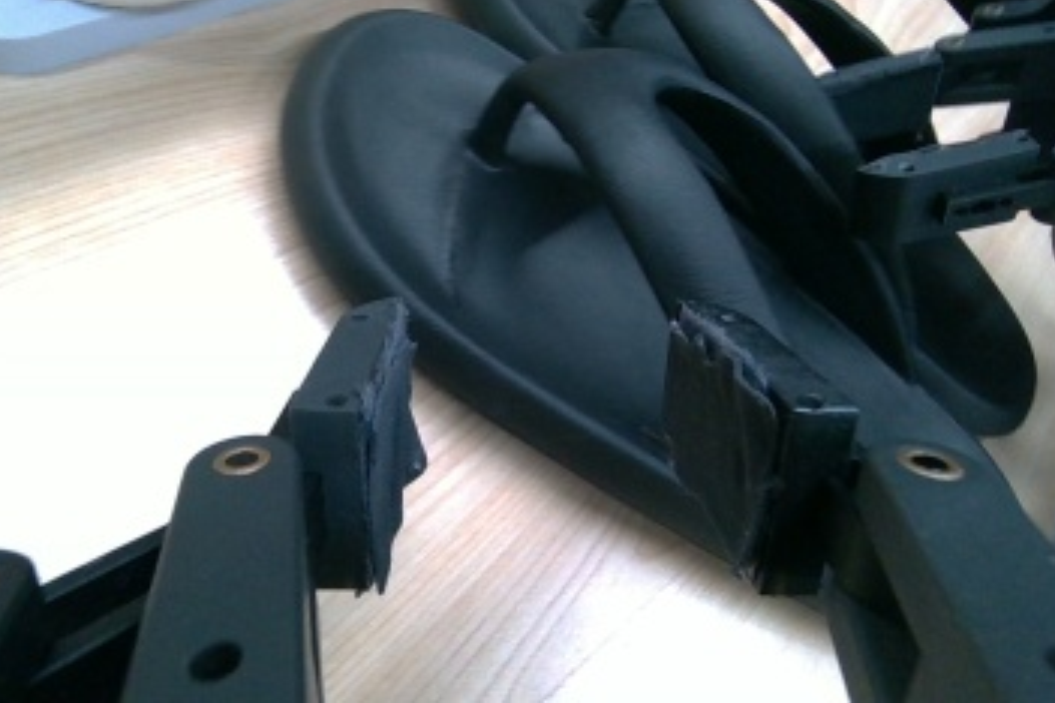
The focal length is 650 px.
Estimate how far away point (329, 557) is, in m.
0.079
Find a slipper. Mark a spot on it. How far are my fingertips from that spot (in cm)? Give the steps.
Where the fingertips would meet: pixel (534, 379), depth ≈ 11.2 cm
Slipper: pixel (494, 208), depth ≈ 19.1 cm
Forward = object depth − fingertip depth = 19.1 − 11.2 = 7.9 cm
Right of the fingertips ≈ -0.4 cm
Down from the fingertips ≈ -4.5 cm
Total distance = √(forward² + right² + down²) = √(7.9² + (-0.4)² + (-4.5)²) = 9.1 cm
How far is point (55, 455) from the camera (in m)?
0.136
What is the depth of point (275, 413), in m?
0.158
